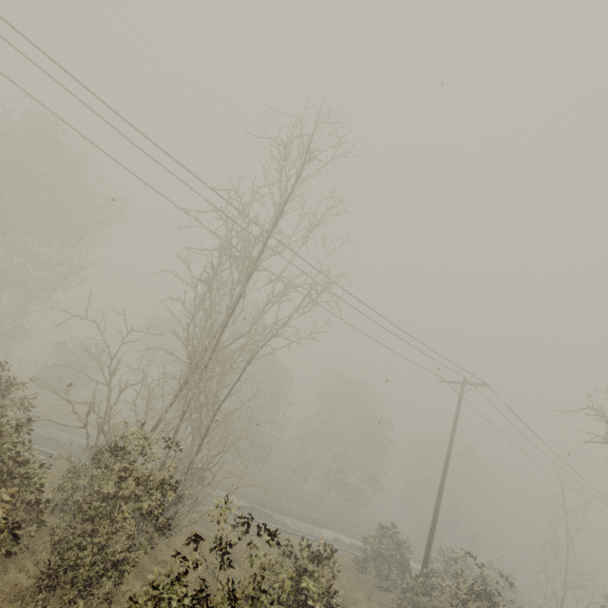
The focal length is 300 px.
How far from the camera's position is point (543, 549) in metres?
20.3

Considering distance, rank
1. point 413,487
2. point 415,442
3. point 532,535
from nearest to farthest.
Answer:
point 413,487, point 415,442, point 532,535

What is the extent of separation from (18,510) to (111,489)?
3.65 metres

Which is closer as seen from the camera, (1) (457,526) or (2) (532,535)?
(1) (457,526)

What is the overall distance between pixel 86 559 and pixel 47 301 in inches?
1136

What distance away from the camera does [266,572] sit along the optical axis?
7.63 meters

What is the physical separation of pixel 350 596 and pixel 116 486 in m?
12.8

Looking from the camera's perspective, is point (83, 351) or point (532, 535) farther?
point (532, 535)

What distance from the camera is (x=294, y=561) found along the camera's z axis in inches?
325

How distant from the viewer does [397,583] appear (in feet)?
54.5

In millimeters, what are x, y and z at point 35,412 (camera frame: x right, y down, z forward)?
(-16691, 6765, 18906)

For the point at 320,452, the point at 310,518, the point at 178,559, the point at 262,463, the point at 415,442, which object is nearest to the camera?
the point at 178,559

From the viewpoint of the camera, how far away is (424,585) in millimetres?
13648

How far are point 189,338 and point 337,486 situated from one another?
3187 centimetres

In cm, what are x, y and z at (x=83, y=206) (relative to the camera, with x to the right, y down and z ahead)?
(-1972, -869, 2714)

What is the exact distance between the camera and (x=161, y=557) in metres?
9.31

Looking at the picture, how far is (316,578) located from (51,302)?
1221 inches

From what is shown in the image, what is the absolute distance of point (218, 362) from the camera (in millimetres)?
10477

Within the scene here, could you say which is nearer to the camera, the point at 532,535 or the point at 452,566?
the point at 452,566
